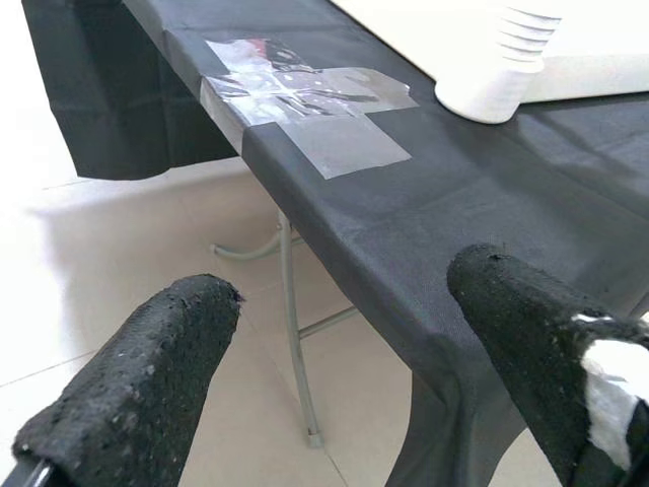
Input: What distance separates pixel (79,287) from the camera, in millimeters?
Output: Approx. 886 mm.
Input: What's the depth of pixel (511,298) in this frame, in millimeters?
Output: Approx. 78 mm.
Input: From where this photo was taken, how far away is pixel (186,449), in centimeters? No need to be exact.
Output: Approx. 7 cm.
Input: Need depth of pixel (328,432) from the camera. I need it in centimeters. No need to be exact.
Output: Approx. 79 cm.
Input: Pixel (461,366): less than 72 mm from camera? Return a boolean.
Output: False
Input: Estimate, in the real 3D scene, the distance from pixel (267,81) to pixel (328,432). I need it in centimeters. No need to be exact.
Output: Approx. 72 cm.
